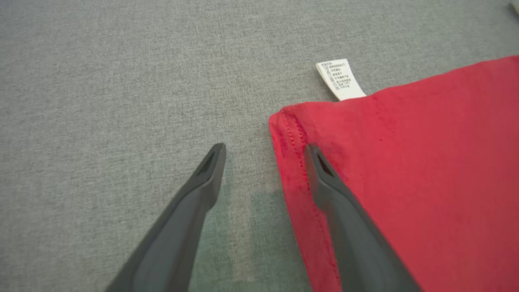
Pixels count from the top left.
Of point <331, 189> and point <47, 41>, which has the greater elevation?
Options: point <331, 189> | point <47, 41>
point <331, 189>
